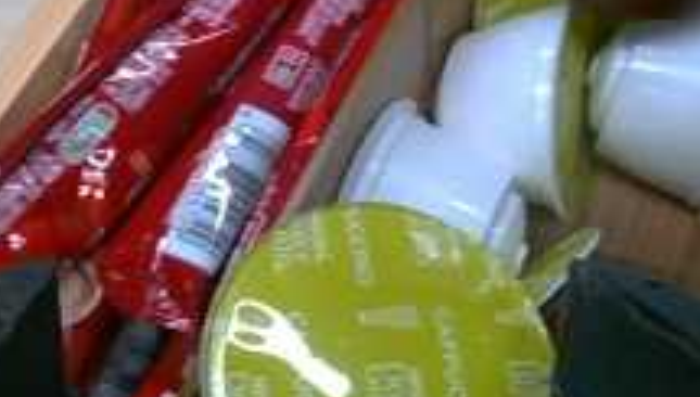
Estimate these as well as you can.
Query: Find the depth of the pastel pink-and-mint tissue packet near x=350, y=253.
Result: This photo doesn't show any pastel pink-and-mint tissue packet.
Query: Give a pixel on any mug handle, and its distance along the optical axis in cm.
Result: I don't see the mug handle anywhere in the frame.
Query: Find a green-lidded cappuccino capsule and give the pixel.
Result: x=382, y=392
Query: Work out how far the spot at x=441, y=372 is from the spot at x=73, y=24.
Result: About 11.1 cm.
